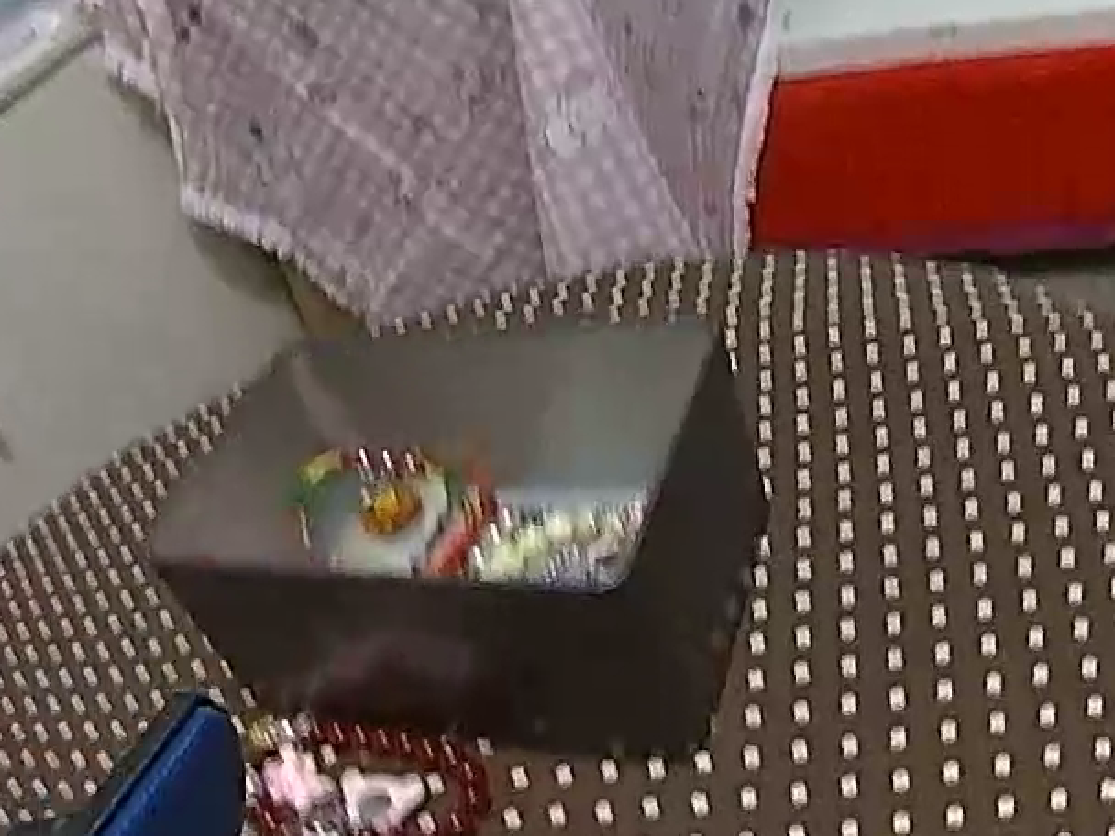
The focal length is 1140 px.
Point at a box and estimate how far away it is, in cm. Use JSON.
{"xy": [580, 670], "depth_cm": 24.7}
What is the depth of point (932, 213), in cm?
146.9
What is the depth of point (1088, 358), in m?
0.34
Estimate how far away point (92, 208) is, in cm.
99.1
